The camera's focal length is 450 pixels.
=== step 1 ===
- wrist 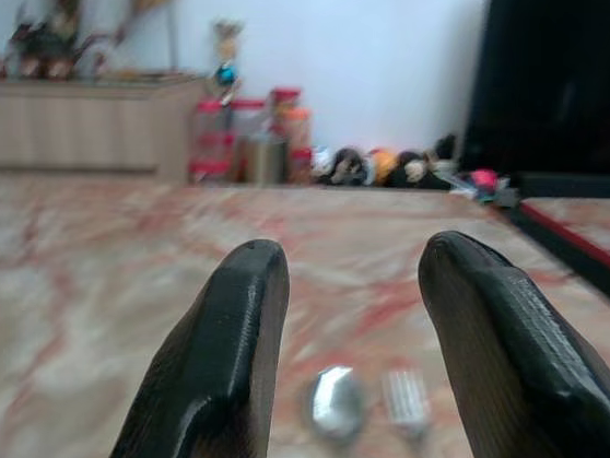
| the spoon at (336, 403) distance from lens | 32.7 cm |
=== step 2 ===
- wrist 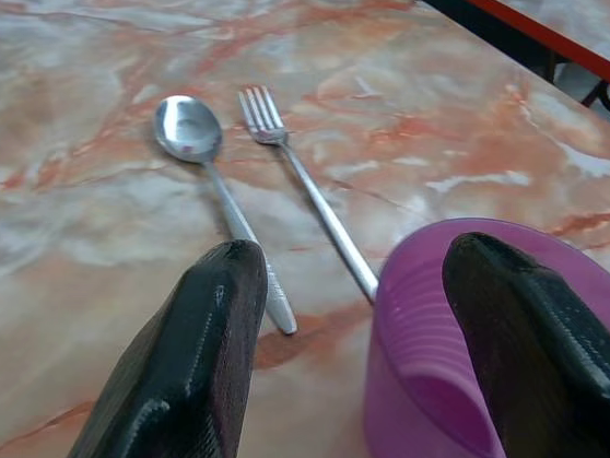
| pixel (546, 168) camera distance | 28.9 cm |
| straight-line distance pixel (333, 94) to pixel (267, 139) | 7.9 cm |
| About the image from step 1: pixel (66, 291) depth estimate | 48.7 cm |
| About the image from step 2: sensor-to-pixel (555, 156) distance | 30.1 cm |
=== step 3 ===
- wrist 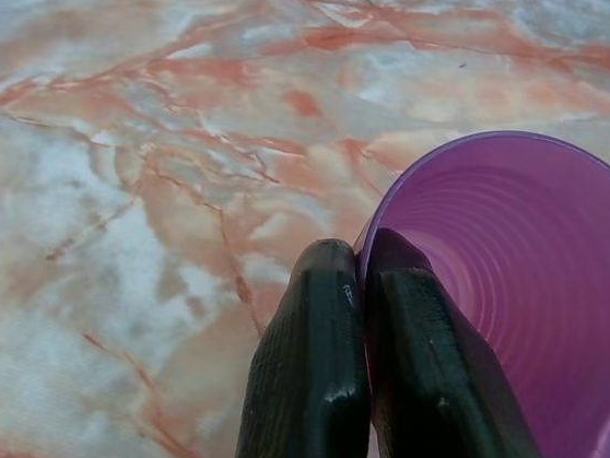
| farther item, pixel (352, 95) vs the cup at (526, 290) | Pixel (352, 95) |
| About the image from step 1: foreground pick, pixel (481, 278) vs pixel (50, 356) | Pixel (481, 278) |
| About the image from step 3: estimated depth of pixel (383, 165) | 25.0 cm |
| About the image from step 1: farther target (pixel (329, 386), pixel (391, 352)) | Pixel (391, 352) |
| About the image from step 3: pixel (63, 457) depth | 15.5 cm |
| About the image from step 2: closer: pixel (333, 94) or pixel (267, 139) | Pixel (267, 139) |
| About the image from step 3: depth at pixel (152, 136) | 25.0 cm |
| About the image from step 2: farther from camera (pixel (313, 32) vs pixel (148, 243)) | Pixel (313, 32) |
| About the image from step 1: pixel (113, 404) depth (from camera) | 33.3 cm |
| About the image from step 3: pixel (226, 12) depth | 33.8 cm |
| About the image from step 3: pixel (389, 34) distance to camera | 33.9 cm |
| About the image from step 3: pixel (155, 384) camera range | 17.1 cm |
